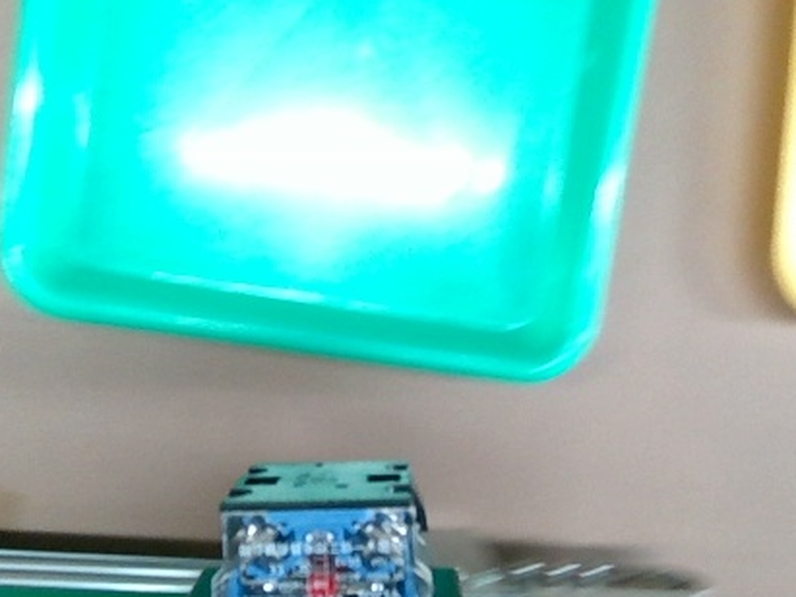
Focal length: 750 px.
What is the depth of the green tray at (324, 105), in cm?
30.7
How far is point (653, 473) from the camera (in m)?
0.362
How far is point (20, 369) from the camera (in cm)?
33.0
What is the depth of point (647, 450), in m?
0.361
